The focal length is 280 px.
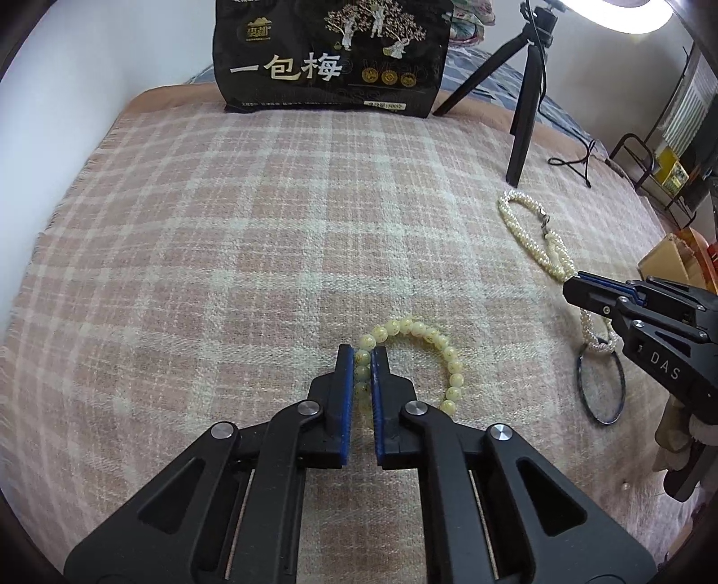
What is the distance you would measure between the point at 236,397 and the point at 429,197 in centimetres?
17.9

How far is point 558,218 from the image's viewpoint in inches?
8.40

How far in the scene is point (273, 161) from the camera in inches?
7.62

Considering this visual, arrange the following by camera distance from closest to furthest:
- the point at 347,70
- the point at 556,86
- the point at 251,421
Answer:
the point at 251,421 → the point at 347,70 → the point at 556,86

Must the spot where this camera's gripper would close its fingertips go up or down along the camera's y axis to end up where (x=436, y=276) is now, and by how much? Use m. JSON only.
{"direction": "up", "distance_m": 0.039}

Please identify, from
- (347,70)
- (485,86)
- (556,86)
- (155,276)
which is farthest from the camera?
(556,86)

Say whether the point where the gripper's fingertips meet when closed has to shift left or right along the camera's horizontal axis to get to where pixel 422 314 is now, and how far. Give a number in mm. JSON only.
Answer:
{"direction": "right", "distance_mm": 34}

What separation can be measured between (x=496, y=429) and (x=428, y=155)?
226 mm

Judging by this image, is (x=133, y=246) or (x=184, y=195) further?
(x=184, y=195)

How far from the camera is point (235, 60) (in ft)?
0.61

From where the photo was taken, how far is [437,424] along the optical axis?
0.225ft

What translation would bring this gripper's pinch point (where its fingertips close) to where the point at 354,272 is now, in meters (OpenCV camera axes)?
(-0.002, -0.040, 0.022)

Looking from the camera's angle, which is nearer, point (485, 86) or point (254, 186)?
point (254, 186)

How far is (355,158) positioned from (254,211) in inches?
3.68

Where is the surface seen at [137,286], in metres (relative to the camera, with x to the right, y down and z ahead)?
(-0.133, 0.002, 0.127)

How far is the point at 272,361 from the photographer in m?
0.12

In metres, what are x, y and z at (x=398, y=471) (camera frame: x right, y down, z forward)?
(0.018, 0.086, 0.104)

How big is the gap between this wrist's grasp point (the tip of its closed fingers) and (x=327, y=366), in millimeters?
16

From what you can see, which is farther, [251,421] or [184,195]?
[184,195]

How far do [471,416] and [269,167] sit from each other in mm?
211

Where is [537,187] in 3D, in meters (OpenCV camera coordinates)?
(0.187, -0.100, 0.234)

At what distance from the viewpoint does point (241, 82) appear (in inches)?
8.09

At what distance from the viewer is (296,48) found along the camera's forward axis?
190mm

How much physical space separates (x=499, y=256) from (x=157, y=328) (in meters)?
0.22

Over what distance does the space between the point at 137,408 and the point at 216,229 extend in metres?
0.12

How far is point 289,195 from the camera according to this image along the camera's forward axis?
17.6 cm

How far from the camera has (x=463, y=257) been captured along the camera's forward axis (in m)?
0.17
